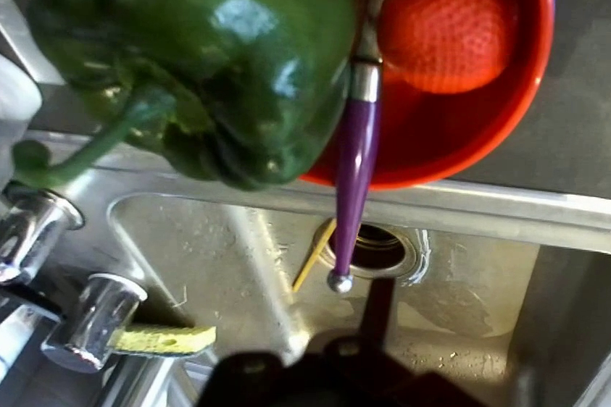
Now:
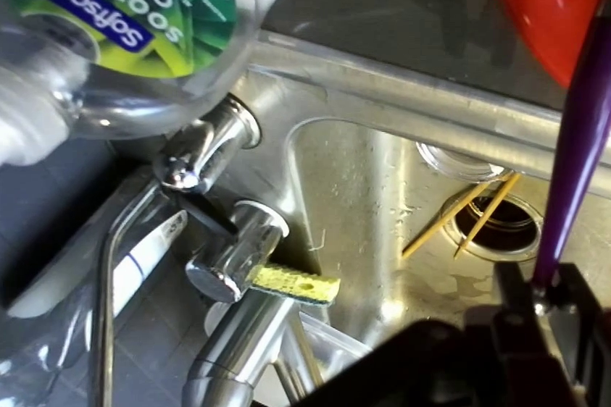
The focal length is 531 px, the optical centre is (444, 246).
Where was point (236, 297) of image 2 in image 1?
[97, 366]
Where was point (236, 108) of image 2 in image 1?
[51, 199]
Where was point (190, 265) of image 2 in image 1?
[44, 345]
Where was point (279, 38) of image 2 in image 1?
[62, 137]
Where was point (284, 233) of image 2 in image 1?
[141, 297]
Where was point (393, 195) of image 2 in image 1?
[263, 237]
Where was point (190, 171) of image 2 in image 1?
[9, 264]
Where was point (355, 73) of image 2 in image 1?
[136, 156]
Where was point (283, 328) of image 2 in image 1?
[167, 383]
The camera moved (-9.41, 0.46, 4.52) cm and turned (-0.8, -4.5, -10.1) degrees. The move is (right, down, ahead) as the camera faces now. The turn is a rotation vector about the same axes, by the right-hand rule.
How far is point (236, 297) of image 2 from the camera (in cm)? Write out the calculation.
Same point in image 1: (97, 366)
Lens distortion: small
Corrected for the turn = (97, 366) rotated by (0.8, 4.5, 10.1) degrees = (140, 297)
Parallax in x = 140 - 236 = -96 px
Pixels from centre = 140 - 444 = -304 px
Depth = (focal length * move right - pixels from centre * move ahead) / parallax = (531 * (-9.41) - (-304) * 4.52) / (-96) = (-4996.71 - (-1374.08)) / (-96) = -3622.63 / (-96) = 37.7 cm
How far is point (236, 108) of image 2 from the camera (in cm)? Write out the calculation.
Same point in image 1: (51, 199)
Lens distortion: small
Corrected for the turn = (51, 199) rotated by (0.8, 4.5, 10.1) degrees = (125, 133)
Parallax in x = 125 - 236 = -111 px
Pixels from centre = 125 - 444 = -319 px
Depth = (focal length * move right - pixels from centre * move ahead) / parallax = (531 * (-9.41) - (-319) * 4.52) / (-111) = (-4996.71 - (-1441.88)) / (-111) = -3554.83 / (-111) = 32.0 cm
